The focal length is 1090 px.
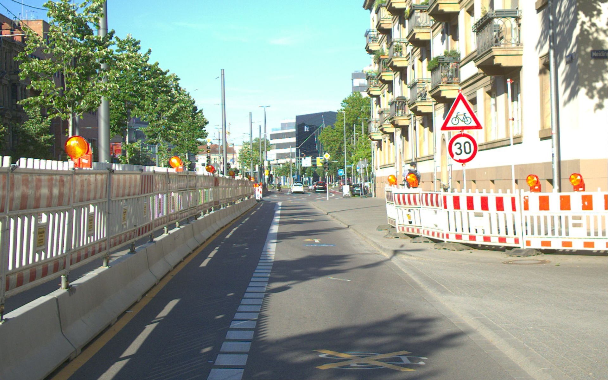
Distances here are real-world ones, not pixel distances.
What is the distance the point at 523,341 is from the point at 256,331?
105 inches

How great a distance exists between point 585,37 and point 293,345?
51.6ft

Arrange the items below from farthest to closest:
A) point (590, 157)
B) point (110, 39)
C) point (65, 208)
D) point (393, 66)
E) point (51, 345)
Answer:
point (393, 66) > point (110, 39) > point (590, 157) > point (65, 208) > point (51, 345)

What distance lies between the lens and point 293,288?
14.9 m

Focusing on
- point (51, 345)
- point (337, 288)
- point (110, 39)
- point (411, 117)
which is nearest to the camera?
point (51, 345)

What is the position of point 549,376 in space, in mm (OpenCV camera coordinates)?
(1895, 1449, 8300)

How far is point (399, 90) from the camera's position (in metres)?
69.6

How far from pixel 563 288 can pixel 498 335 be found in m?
3.82

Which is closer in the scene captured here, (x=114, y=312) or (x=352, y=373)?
(x=352, y=373)

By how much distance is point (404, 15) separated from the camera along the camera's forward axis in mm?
61149

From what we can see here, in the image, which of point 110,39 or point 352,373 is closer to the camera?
point 352,373

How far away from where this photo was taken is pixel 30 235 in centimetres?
794

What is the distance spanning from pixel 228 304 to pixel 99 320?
120 inches

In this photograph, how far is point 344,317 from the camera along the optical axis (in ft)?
39.4

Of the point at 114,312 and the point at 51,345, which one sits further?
the point at 114,312

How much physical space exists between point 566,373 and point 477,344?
72.8 inches

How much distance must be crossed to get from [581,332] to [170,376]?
4.12 m

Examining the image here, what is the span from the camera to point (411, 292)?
14614 millimetres

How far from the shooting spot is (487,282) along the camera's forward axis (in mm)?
15070

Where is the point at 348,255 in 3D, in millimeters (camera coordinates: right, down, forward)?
(917, 1351, 21282)

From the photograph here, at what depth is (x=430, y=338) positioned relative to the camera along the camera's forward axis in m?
10.4

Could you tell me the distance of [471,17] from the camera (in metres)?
39.7

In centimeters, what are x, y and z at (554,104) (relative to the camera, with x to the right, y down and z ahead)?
(627, -201, 2693)
